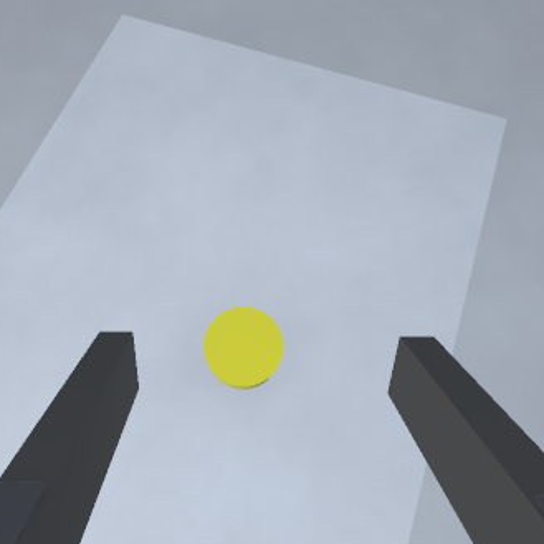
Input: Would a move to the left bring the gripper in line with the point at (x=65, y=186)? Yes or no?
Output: yes
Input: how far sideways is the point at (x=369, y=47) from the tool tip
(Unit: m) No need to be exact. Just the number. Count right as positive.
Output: 0.07
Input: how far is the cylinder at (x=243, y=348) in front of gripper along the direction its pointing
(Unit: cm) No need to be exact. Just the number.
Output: 2
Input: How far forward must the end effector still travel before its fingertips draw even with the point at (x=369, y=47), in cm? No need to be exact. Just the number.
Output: 15
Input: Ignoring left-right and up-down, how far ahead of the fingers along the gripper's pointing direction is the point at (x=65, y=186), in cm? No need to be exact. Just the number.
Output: 10
